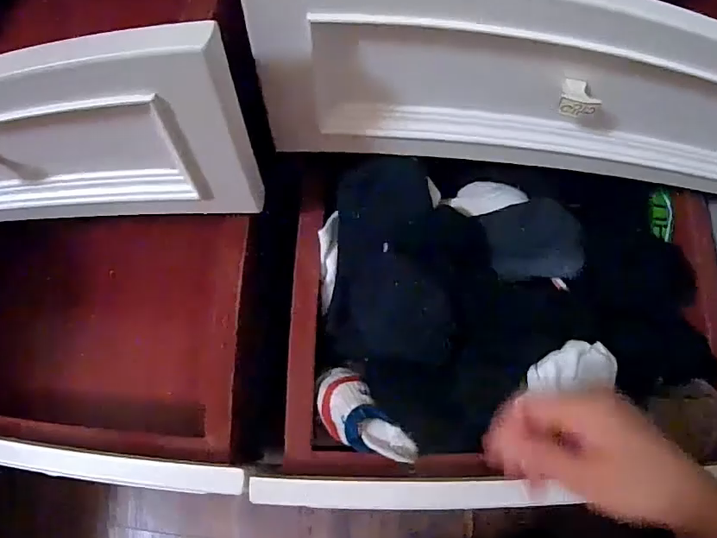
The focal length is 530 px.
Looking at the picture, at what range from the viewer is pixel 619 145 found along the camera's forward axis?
0.40 metres

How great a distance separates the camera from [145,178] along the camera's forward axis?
14.93 inches

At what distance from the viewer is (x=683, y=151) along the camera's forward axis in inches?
15.40

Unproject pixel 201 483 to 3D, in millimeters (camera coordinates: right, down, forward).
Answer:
(-123, 158, 367)

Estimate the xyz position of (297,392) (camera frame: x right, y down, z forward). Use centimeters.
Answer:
(-5.0, 9.8, 41.9)

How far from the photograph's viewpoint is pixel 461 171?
1.632 feet

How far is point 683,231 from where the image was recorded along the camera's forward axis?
491 millimetres

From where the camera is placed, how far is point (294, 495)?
14.03 inches

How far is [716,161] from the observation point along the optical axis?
1.277ft

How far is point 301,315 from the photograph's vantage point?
44.0 cm

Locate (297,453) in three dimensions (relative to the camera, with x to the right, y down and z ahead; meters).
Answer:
(-0.050, 0.142, 0.397)

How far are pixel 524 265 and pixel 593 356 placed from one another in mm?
105

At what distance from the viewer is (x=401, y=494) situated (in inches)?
13.78
